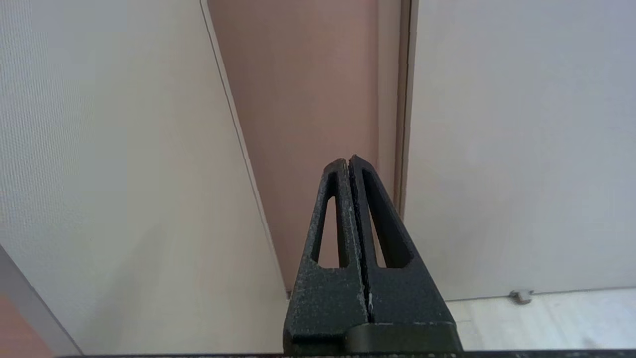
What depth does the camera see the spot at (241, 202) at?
~21.2 in
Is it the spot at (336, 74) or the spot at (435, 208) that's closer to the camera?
The spot at (336, 74)
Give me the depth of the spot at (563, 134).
~22.6 in
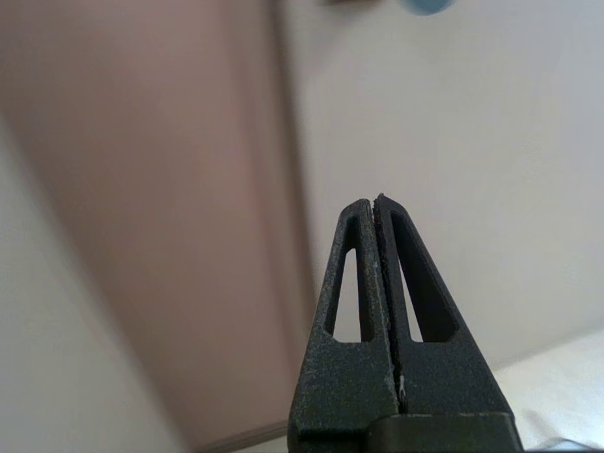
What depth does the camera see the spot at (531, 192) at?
~27.0 in
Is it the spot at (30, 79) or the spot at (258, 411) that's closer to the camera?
The spot at (30, 79)
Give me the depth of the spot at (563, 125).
~24.5 in
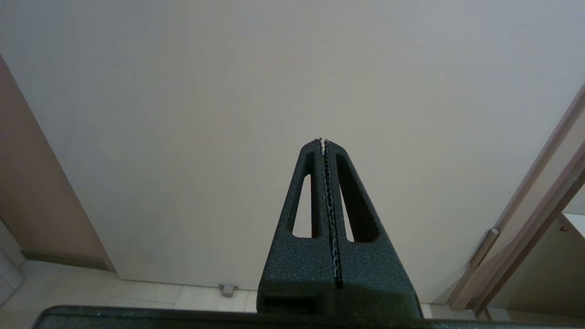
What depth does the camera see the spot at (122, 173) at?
~24.4 in
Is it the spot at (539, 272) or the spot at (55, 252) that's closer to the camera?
The spot at (539, 272)
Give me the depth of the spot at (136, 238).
~29.4 in
